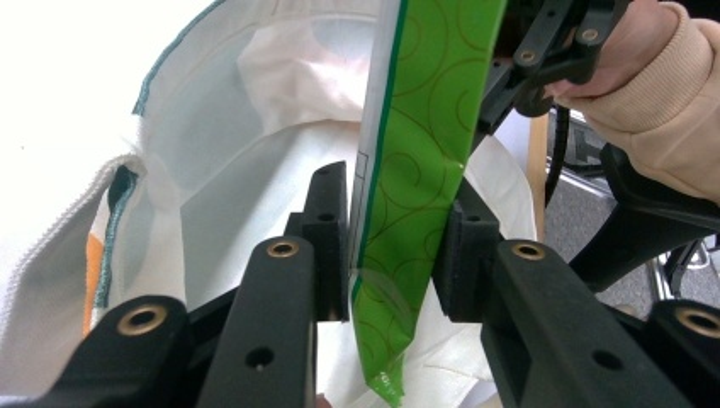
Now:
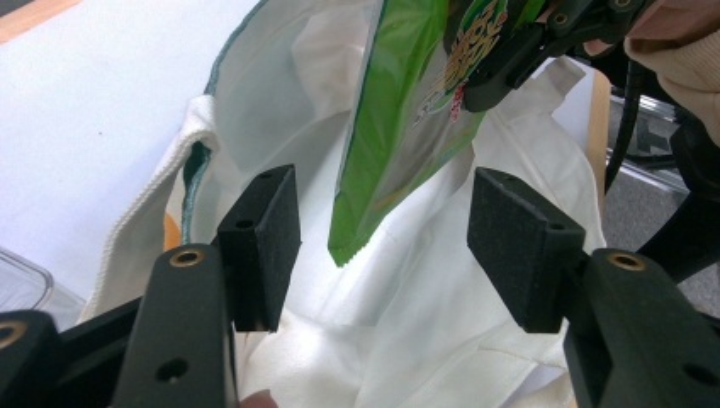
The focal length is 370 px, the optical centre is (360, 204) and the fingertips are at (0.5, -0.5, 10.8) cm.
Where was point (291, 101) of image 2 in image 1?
[237, 114]
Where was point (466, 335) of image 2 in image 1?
[413, 351]
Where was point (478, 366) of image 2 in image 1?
[423, 384]
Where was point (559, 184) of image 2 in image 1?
[500, 199]
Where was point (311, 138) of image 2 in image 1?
[259, 153]
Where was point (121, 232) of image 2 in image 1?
[29, 266]
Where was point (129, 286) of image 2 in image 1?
[43, 324]
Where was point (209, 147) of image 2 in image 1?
[135, 171]
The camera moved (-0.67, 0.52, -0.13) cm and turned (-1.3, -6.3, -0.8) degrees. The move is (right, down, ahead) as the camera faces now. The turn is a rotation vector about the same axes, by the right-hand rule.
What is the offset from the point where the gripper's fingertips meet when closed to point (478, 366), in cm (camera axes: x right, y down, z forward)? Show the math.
Match in image 1: (423, 384)
Lens distortion: small
Without the rotation = (423, 384) rotated by (1.3, 6.3, 0.8) degrees = (462, 379)
Disparity in x = 462 - 478 = -16 px
Pixels from centre = 462 - 360 = 102 px
Depth = (focal length * move right - pixels from centre * move ahead) / disparity = (370 * (-0.67) - 102 * (-0.13)) / (-16) = (-247.9 - (-13.26)) / (-16) = -234.64 / (-16) = 14.7 cm
Right of the camera = (x - centre x) * depth / focal length = (478 - 360) * 14.7 / 370 = 4.7 cm
Down from the camera = (y - centre y) * depth / focal length = (366 - 204) * 14.7 / 370 = 6.4 cm
Offset = (right, down, depth) - fingertips = (4.7, 6.4, 14.7) - (0.5, -0.5, 10.8) = (4.2, 6.9, 3.9) cm
Is that point where the fingertips would close? no
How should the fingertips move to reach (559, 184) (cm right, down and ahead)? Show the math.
Match in image 1: (500, 199)
Lens distortion: small
Without the rotation = (500, 199) rotated by (1.3, 6.3, 0.8) degrees = (549, 192)
Disparity in x = 549 - 559 = -10 px
Pixels from centre = 549 - 360 = 189 px
Depth = (focal length * move right - pixels from centre * move ahead) / disparity = (370 * (-0.67) - 189 * (-0.13)) / (-10) = (-247.9 - (-24.57)) / (-10) = -223.33 / (-10) = 22.3 cm
Right of the camera = (x - centre x) * depth / focal length = (559 - 360) * 22.3 / 370 = 12.0 cm
Down from the camera = (y - centre y) * depth / focal length = (184 - 204) * 22.3 / 370 = -1.2 cm
Offset = (right, down, depth) - fingertips = (12.0, -1.2, 22.3) - (0.5, -0.5, 10.8) = (11.5, -0.7, 11.5) cm
Is that point where the fingertips would close? no
